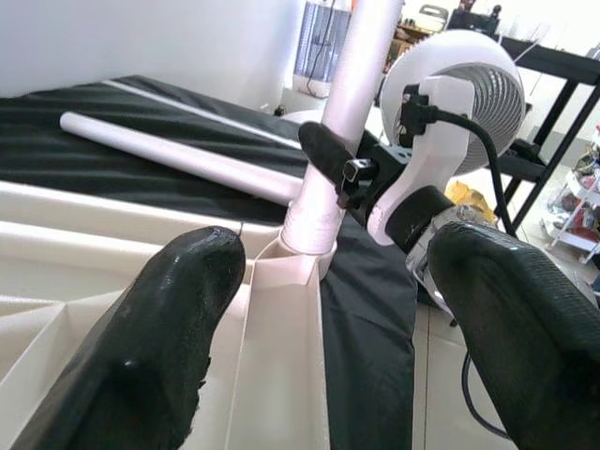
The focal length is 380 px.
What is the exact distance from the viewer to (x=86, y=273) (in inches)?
13.05

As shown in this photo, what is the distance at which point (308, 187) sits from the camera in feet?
1.14

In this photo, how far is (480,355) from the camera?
8.0 cm

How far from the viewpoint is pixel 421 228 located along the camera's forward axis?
0.27 meters

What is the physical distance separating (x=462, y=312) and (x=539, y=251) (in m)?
0.02

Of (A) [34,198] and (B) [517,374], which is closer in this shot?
(B) [517,374]

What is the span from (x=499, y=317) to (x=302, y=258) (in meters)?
0.31

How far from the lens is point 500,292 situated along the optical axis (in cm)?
7.2

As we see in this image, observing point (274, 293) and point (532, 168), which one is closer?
point (274, 293)

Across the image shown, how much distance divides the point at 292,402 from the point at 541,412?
0.24 m

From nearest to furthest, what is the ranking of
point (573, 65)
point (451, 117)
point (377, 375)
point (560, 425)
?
1. point (560, 425)
2. point (451, 117)
3. point (377, 375)
4. point (573, 65)

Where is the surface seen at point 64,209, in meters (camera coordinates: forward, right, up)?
(0.350, -0.219, 0.016)

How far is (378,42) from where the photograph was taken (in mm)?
298

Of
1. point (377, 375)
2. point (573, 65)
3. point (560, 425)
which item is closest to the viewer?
point (560, 425)

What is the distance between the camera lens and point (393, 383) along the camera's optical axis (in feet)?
1.11

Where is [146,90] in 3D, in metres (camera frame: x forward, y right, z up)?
(0.865, -0.355, 0.310)

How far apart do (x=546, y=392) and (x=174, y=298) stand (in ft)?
0.21

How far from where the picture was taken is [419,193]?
270 millimetres

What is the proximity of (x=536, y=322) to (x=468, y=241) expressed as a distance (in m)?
0.02

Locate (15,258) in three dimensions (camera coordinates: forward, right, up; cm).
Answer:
(32.9, -24.8, -2.7)

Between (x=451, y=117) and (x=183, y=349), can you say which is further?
(x=451, y=117)

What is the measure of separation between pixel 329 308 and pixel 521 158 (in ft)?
2.73

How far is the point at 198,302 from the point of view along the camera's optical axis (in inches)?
2.85
